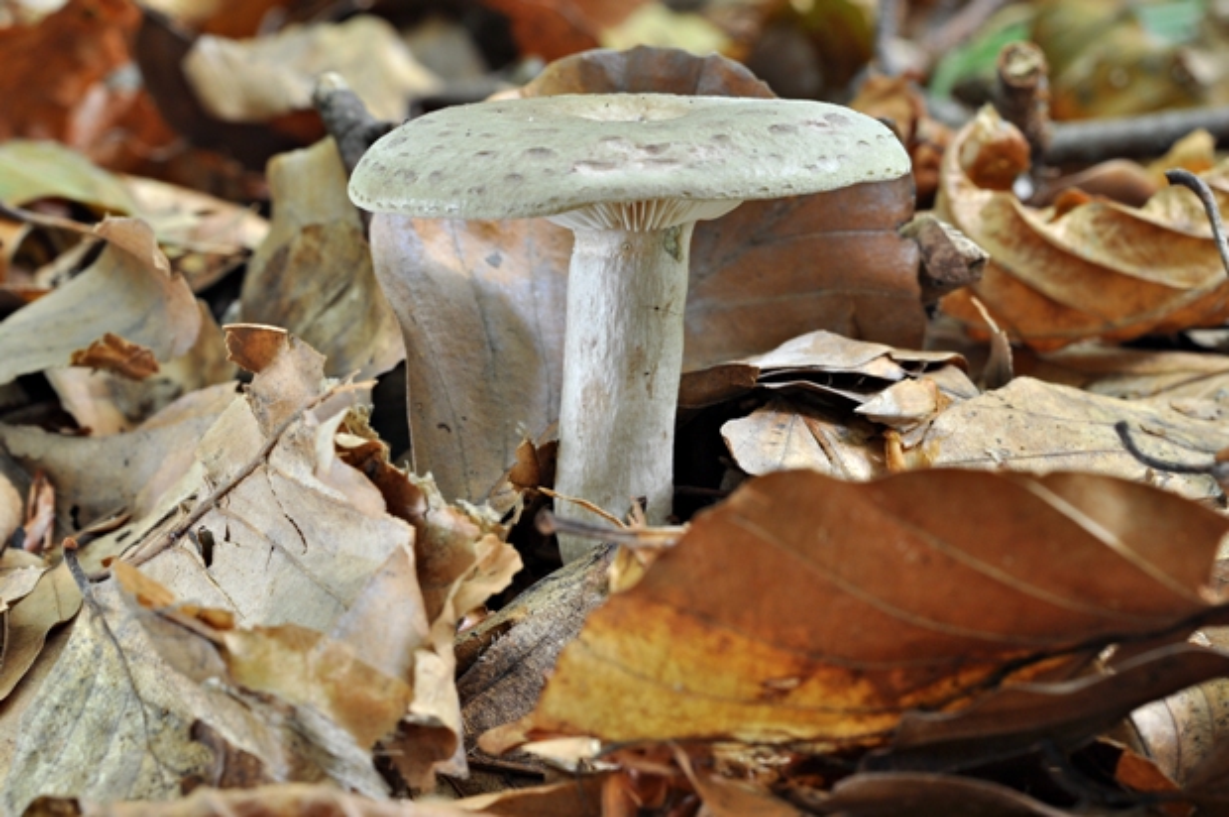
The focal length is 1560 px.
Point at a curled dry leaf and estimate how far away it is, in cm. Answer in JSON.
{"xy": [534, 282], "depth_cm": 21.6}
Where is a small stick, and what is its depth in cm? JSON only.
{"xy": [230, 482], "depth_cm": 17.3}
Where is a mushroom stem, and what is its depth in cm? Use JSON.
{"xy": [619, 373], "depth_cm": 18.8}
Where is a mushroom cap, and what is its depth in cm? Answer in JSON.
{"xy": [619, 153], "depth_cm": 15.8}
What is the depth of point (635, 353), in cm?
18.7
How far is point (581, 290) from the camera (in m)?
0.19
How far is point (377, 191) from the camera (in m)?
0.17
